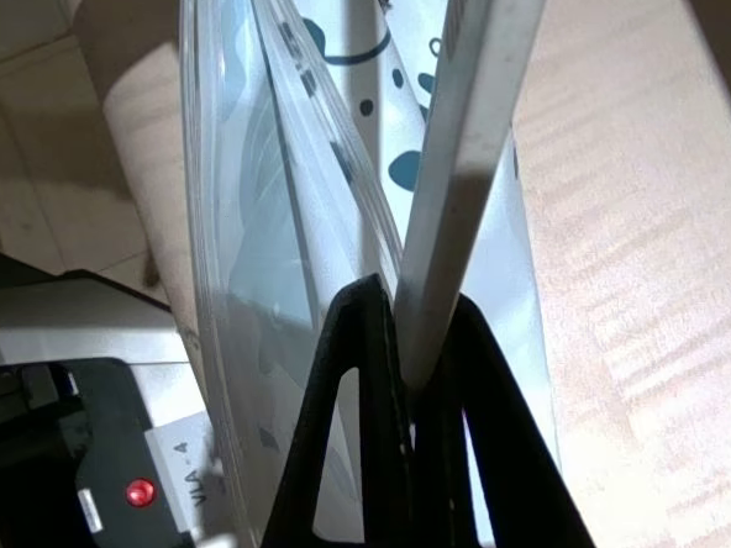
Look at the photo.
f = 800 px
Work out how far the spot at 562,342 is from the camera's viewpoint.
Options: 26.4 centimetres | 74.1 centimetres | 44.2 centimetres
26.4 centimetres
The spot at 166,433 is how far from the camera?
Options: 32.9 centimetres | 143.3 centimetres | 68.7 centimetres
68.7 centimetres
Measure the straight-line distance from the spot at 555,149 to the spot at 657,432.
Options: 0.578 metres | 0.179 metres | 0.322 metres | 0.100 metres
0.100 metres
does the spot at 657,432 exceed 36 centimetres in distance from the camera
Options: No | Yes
No
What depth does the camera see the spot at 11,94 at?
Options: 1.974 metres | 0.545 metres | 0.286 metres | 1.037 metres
1.037 metres
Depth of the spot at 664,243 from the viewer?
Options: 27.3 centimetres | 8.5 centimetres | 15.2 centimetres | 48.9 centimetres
27.3 centimetres
